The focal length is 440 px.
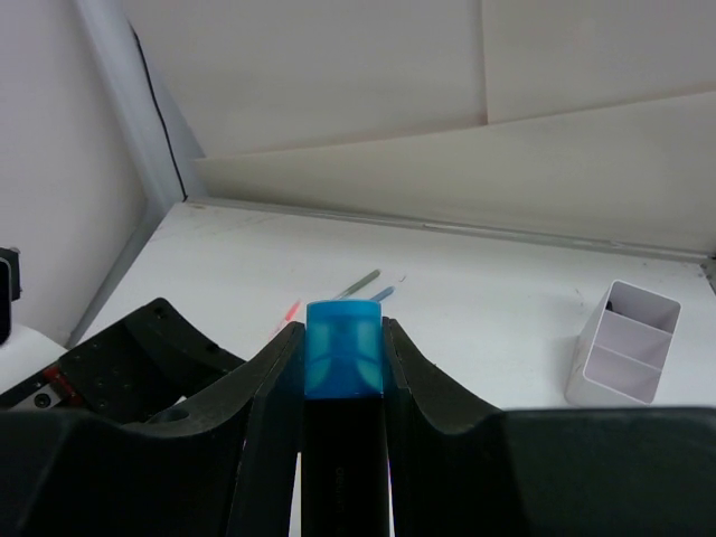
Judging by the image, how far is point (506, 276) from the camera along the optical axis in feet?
2.745

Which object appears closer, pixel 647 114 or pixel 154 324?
pixel 154 324

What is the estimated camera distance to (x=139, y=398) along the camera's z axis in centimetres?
20.4

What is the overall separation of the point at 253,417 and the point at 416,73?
0.758m

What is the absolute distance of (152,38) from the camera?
76.8cm

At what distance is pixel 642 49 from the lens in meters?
0.649

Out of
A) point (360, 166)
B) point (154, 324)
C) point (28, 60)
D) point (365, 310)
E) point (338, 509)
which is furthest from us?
point (360, 166)

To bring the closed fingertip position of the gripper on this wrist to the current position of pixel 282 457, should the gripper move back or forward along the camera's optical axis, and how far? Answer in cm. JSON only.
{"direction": "back", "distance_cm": 5.0}

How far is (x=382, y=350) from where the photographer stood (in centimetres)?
14.5

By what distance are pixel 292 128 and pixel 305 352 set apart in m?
0.784

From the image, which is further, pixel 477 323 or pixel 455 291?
pixel 455 291

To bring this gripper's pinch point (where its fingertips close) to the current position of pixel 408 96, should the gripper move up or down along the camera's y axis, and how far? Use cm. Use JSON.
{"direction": "up", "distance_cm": 32.4}

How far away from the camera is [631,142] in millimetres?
757

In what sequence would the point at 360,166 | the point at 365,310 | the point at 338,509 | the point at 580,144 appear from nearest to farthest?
1. the point at 338,509
2. the point at 365,310
3. the point at 580,144
4. the point at 360,166

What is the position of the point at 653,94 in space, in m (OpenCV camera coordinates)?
(0.467, -0.281, 0.694)

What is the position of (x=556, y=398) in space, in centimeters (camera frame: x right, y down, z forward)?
(29.9, 19.4, 66.9)

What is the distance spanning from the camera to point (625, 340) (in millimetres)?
650

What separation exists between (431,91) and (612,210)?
1.442ft

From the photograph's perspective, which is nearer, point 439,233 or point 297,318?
point 297,318

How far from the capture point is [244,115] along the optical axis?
0.856 metres

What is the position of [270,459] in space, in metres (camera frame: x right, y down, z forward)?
(-0.018, 0.037, 0.086)

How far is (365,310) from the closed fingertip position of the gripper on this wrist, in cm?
0.9

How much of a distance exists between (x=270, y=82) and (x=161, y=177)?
43.7 cm

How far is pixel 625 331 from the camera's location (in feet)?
2.108

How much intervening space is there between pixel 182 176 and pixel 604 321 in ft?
3.301

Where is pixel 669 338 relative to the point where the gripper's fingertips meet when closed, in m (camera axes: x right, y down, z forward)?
(0.437, 0.074, 0.462)

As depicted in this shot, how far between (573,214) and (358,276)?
0.459 meters
